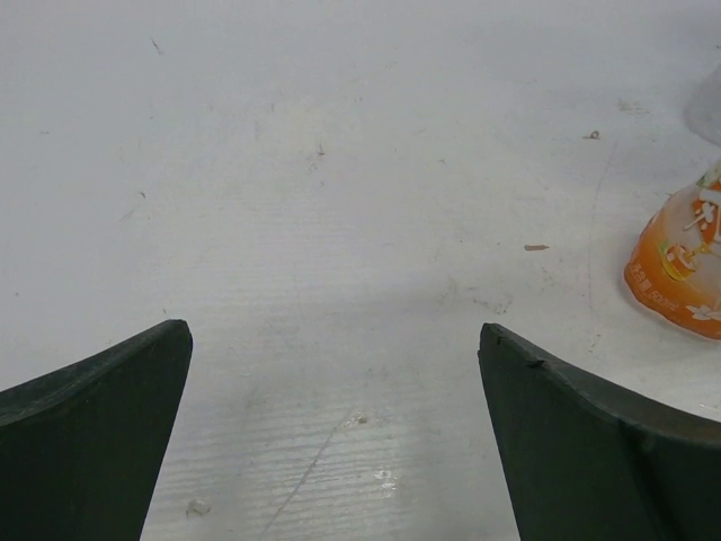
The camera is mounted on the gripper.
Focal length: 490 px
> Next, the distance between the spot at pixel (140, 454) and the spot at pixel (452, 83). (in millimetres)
approx. 271 mm
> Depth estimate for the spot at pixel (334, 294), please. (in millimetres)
approx. 228 mm
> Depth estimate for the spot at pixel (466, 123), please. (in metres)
approx. 0.29 m
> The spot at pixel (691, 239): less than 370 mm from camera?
yes
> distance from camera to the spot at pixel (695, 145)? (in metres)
approx. 0.29 m
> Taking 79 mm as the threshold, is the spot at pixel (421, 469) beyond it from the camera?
yes
